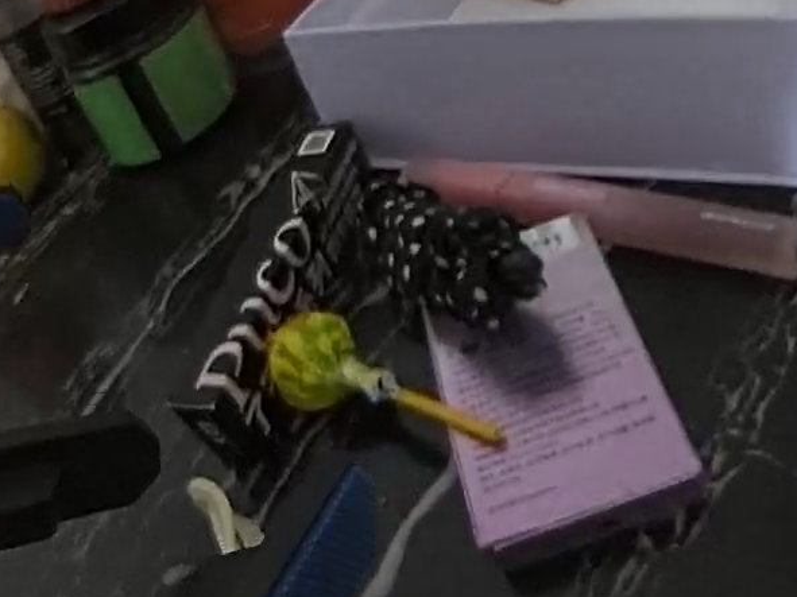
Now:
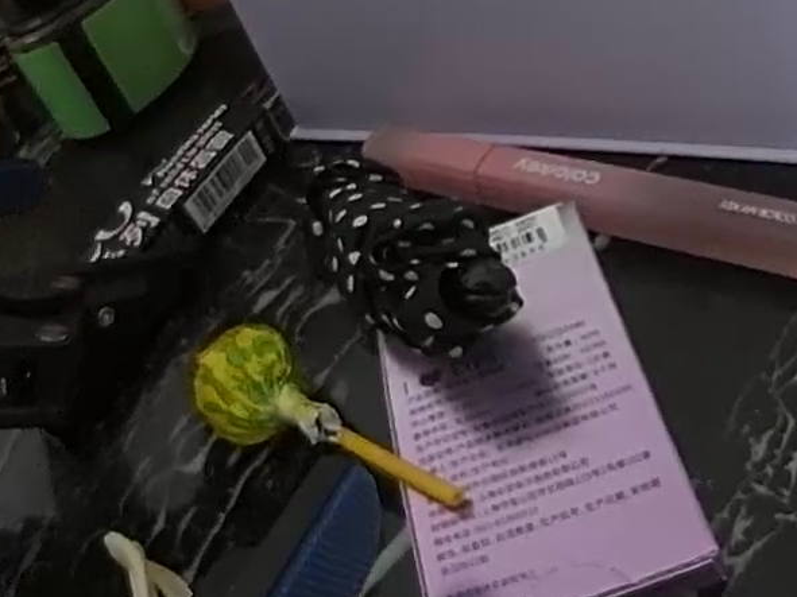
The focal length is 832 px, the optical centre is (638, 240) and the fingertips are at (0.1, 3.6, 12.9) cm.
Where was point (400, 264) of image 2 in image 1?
[452, 253]
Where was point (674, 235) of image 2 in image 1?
[664, 241]
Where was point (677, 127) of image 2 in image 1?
[664, 156]
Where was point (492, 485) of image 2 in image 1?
[523, 425]
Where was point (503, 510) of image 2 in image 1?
[532, 442]
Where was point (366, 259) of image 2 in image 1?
[425, 249]
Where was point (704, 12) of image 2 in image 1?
[692, 63]
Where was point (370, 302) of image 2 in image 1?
[423, 286]
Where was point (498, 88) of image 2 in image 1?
[513, 125]
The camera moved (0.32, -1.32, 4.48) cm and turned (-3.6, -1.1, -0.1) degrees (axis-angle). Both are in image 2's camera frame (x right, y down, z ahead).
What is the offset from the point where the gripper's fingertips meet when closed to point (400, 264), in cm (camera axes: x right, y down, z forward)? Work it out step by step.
Match in image 1: (452, 253)
Lens distortion: small
Corrected for the turn = (452, 253) rotated by (3.6, 1.1, 0.1) degrees = (469, 200)
Shift in x = 469 − 400 = 69 px
Pixels from centre = 469 − 638 = -169 px
Depth = (focal length × move right − pixels from centre × move ahead) ÷ shift = (832 × 0.32 − (-169) × 4.48) ÷ 69 = (266.24 − (-757.12)) ÷ 69 = 1023.36 ÷ 69 = 14.8 cm
Right of the camera ≈ -4.4 cm
Down from the camera ≈ 0.4 cm
From the fingertips = (right, down, depth) − fingertips = (-4.4, 0.4, 14.8) − (0.1, 3.6, 12.9) = (-4.5, -3.2, 1.9) cm
Between the fingers? no
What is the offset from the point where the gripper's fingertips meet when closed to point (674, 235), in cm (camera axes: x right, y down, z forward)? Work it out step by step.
Match in image 1: (664, 241)
Lens distortion: small
Corrected for the turn = (664, 241) rotated by (3.6, 1.1, 0.1) degrees = (680, 189)
Shift in y = 189 − 235 = -46 px
Pixels from centre = 189 − 240 = -51 px
Depth = (focal length × move down − pixels from centre × move ahead) ÷ shift = (832 × (-1.32) − (-51) × 4.48) ÷ (-46) = (-1098.24 − (-228.48)) ÷ (-46) = -869.76 ÷ (-46) = 18.9 cm
Right of the camera = (x − centre x) × depth ÷ focal length = (674 − 638) × 18.9 ÷ 832 = 0.8 cm
Down from the camera = (y − centre y) × depth ÷ focal length = (235 − 240) × 18.9 ÷ 832 = -0.1 cm
From the fingertips = (right, down, depth) − fingertips = (0.8, -0.1, 18.9) − (0.1, 3.6, 12.9) = (0.7, -3.7, 6.0) cm
Between the fingers? no
